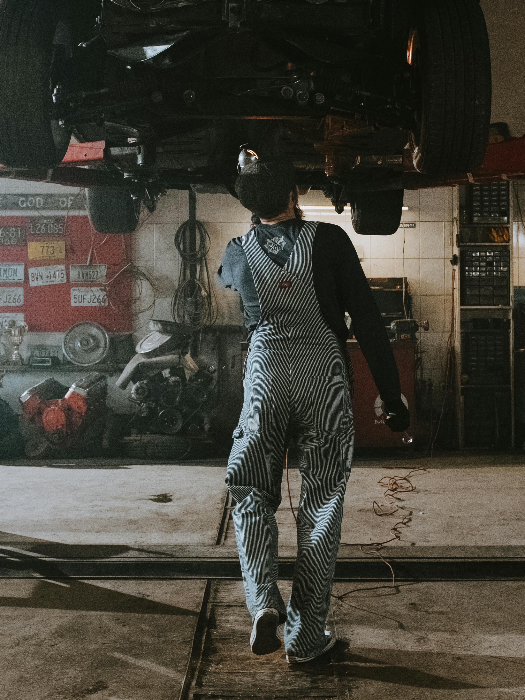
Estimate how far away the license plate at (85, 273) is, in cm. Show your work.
Endpoints: (68, 274), (107, 273)
Real span ≈ 33.7 cm
Span in pixels = √((107 - 68)² + (274 - 273)²) = 39 px
Focal length ≈ 770 px
Depth = focal length · real span / span in pixels = 770 · 33.7 / 39 = 665.4 cm
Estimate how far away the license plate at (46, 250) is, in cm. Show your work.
Endpoints: (28, 250), (65, 250)
Real span ≈ 32.6 cm
Span in pixels = 65 - 28 = 37 px
Depth = focal length · real span / span in pixels = 770 · 32.6 / 37 = 678.4 cm
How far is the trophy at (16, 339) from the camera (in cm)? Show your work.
Endpoints: (17, 320), (10, 364)
Real span ≈ 37.1 cm
Span in pixels = √((17 - 10)² + (364 - 320)²) = 45 px
Depth = focal length · real span / span in pixels = 770 · 37.1 / 45 = 634.8 cm
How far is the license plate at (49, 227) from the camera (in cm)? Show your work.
Endpoints: (28, 226), (65, 226)
Real span ≈ 31.6 cm
Span in pixels = 65 - 28 = 37 px
Depth = focal length · real span / span in pixels = 770 · 31.6 / 37 = 657.6 cm
